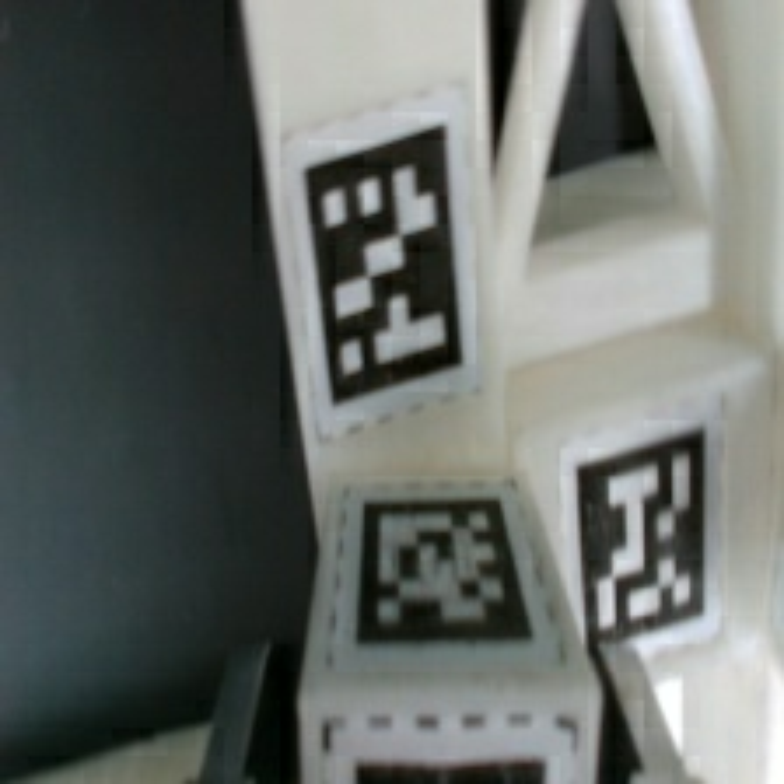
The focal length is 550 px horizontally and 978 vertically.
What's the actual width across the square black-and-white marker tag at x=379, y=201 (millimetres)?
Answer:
Something like 25 mm.
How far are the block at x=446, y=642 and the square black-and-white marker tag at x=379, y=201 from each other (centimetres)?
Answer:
I'd say 3.6 cm.
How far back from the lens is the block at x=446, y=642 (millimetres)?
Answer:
Its depth is about 61 mm.
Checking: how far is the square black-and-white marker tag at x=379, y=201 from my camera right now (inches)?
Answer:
The camera is 3.1 in from the square black-and-white marker tag at x=379, y=201.
